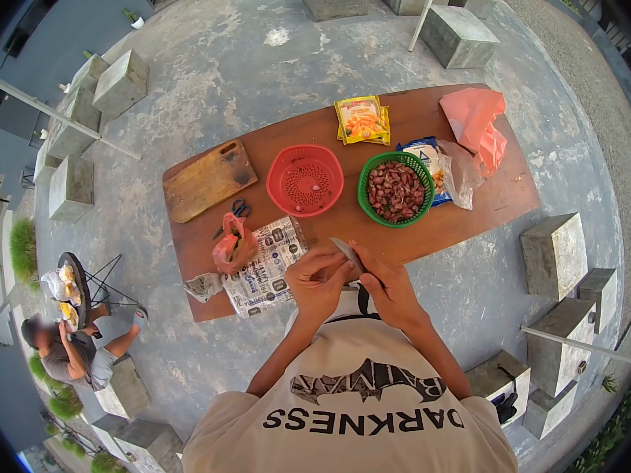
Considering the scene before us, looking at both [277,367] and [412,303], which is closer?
[412,303]

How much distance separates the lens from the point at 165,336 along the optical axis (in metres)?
1.577

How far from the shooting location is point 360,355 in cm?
33.8

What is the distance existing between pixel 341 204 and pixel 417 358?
53.3 cm

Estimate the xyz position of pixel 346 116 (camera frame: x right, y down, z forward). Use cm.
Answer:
(10.5, -40.8, 74.7)

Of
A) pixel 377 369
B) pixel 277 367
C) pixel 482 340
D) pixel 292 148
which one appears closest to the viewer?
pixel 377 369

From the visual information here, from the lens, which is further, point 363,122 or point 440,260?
point 440,260

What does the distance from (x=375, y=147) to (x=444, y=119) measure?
12.31 inches

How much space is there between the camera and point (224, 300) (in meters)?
0.773

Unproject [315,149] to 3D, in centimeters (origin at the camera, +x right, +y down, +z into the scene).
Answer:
(0.1, -28.6, 76.3)

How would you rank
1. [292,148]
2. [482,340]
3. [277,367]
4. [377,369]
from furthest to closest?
[482,340], [292,148], [277,367], [377,369]

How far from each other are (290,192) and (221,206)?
0.253m

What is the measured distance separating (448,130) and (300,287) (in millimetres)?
804

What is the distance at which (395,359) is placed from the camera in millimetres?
321

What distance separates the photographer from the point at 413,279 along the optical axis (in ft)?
4.774

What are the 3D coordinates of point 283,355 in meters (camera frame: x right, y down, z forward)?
(-0.054, 0.200, 0.370)

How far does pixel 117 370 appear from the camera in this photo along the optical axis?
4.340 feet

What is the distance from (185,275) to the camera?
0.797 metres

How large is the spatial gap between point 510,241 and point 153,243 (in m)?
2.773

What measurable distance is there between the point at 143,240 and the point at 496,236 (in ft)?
8.905

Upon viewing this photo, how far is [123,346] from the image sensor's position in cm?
133.5

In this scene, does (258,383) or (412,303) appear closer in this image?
(412,303)

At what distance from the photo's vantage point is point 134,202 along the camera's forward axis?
1.630m
